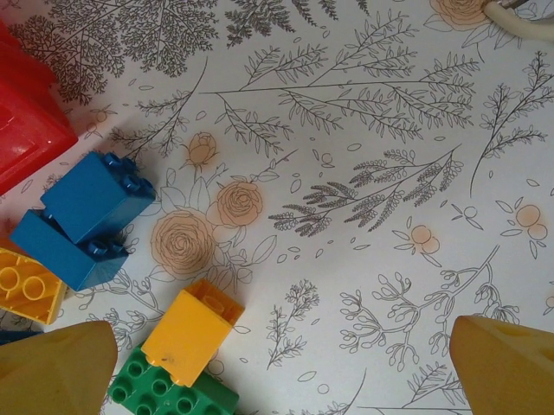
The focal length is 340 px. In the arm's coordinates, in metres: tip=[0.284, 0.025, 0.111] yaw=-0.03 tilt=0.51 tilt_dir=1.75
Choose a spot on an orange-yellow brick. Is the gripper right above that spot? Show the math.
Orange-yellow brick: at (202, 315)
Spot straight below the gripper: (302, 280)
Offset right in the image ≈ -0.047 m
Offset up in the image ≈ -0.012 m
Image right, in the arm's axes = (cos(yaw), sin(yaw)) = (cos(-0.03), sin(-0.03)) = (1.000, -0.030)
Image up, in the arm's axes = (-sin(yaw), cos(yaw)) = (0.030, 1.000)
Move = offset right * image right + offset up * image up = -0.047 * (1.000, -0.030) + (-0.012) * (0.030, 1.000) = (-0.047, -0.011) m
New position = tip + move = (0.284, 0.025) + (-0.047, -0.011) = (0.237, 0.014) m
Length of the move = sqrt((-0.047)^2 + (-0.011)^2) = 0.048 m
Lined up (within 0.02 m)? 0.048 >= 0.02, so no
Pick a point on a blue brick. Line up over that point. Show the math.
Blue brick: at (100, 194)
Spot straight below the gripper: (302, 280)
Offset right in the image ≈ -0.099 m
Offset up in the image ≈ 0.048 m
Image right, in the arm's axes = (cos(yaw), sin(yaw)) = (cos(-0.03), sin(-0.03)) = (1.000, -0.030)
Image up, in the arm's axes = (-sin(yaw), cos(yaw)) = (0.030, 1.000)
Move = offset right * image right + offset up * image up = -0.099 * (1.000, -0.030) + 0.048 * (0.030, 1.000) = (-0.098, 0.051) m
New position = tip + move = (0.284, 0.025) + (-0.098, 0.051) = (0.186, 0.076) m
Length of the move = sqrt((-0.098)^2 + 0.051^2) = 0.110 m
Already lined up (within 0.02 m)? 0.110 >= 0.02, so no
